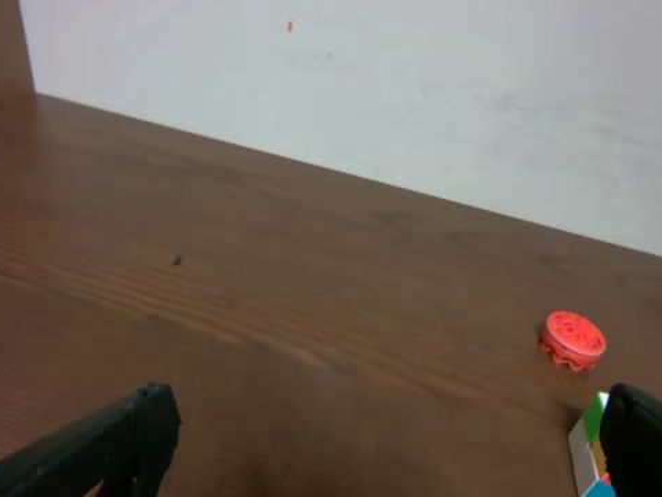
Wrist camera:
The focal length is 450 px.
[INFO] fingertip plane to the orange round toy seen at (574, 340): 23.3 cm
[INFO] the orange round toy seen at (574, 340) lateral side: right
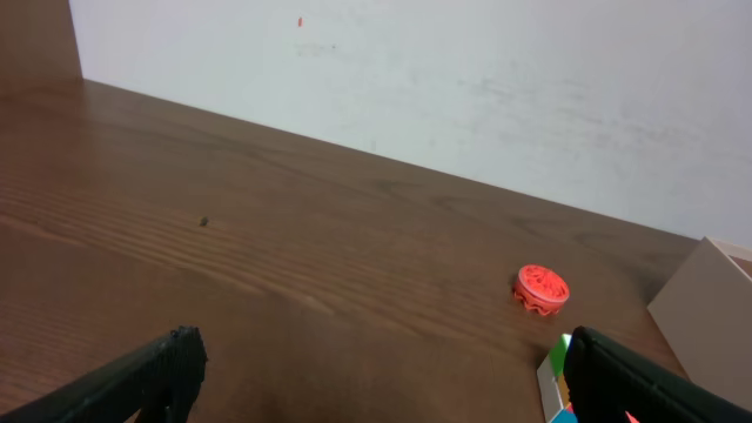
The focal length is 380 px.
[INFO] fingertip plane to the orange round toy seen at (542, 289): 23.4 cm
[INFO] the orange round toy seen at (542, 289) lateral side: right
